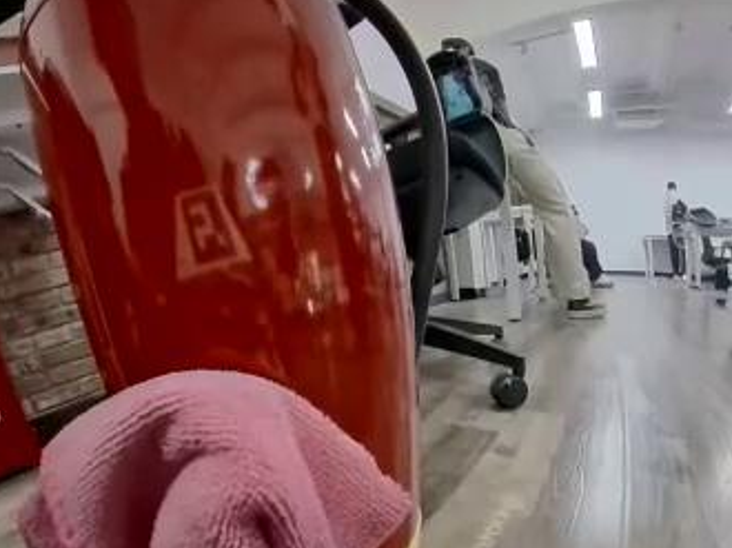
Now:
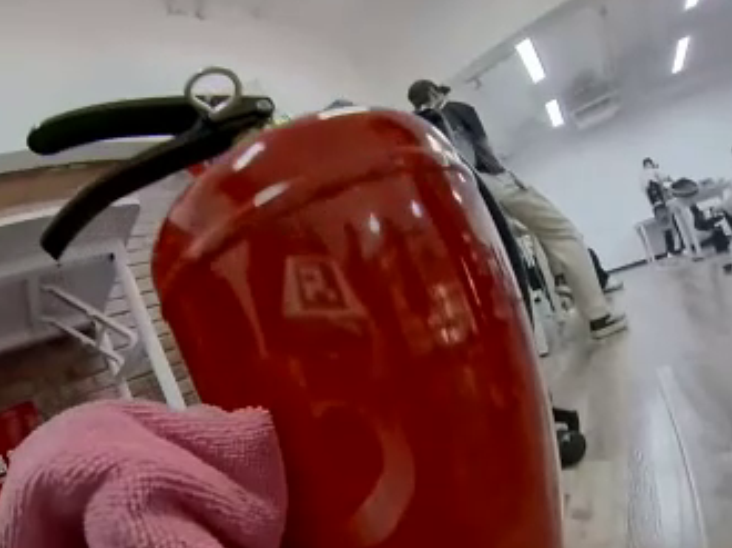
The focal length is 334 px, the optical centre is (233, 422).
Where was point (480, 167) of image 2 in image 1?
[496, 121]
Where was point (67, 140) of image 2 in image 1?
out of view
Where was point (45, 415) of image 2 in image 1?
out of view
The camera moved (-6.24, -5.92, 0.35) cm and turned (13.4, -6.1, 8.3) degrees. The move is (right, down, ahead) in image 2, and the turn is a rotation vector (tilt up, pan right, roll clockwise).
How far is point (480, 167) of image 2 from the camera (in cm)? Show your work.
Same point in image 1: (496, 121)
Lens distortion: too large to triangulate
Depth by eye: about 108.9 cm
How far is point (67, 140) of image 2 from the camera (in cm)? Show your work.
Same point in image 1: out of view, so can't triangulate
Depth by eye: about 11.6 cm
